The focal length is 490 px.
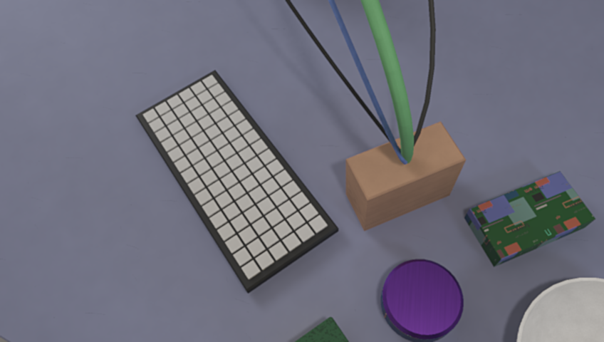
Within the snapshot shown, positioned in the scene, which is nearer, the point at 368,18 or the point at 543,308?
the point at 368,18

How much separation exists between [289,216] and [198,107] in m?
0.208

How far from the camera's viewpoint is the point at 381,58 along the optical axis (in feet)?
1.208

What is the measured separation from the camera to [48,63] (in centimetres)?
75.2

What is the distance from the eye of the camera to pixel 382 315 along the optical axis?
543mm

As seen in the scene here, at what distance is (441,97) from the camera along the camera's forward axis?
2.190ft

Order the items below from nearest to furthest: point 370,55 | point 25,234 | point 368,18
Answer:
point 368,18
point 25,234
point 370,55

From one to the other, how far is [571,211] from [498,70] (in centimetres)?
23.1

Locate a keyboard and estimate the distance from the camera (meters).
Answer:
[236,180], 0.615 meters

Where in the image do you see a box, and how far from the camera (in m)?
[528, 218], 0.549 m

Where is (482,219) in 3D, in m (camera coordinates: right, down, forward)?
(0.205, 0.055, 0.553)

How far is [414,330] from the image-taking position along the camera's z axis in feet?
1.640

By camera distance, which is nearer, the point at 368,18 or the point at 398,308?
the point at 368,18

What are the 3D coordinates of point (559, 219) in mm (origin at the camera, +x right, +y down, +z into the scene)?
(289, 54, 546)

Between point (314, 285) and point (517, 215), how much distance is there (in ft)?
0.801

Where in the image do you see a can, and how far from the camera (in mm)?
(422, 301), 513 mm

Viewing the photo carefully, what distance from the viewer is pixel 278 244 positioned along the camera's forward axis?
0.572 metres

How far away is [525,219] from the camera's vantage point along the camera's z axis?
54.9 cm

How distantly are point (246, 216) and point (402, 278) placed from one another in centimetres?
19.9

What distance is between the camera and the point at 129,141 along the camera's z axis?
2.214 feet
